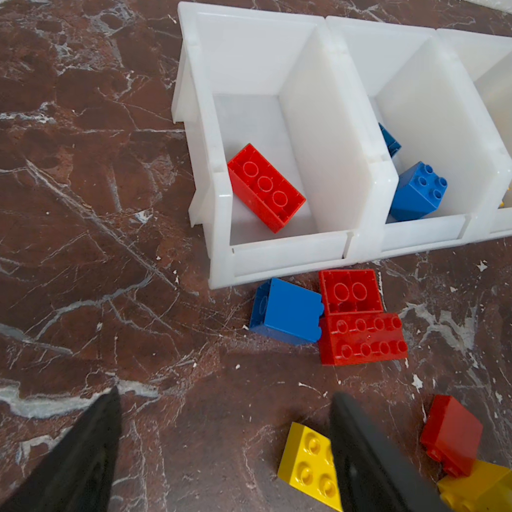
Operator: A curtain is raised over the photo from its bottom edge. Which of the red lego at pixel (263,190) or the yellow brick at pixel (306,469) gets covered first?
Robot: the yellow brick
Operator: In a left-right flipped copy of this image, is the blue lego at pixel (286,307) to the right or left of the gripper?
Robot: left
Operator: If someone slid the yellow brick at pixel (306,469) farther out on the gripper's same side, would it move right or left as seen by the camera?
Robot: right
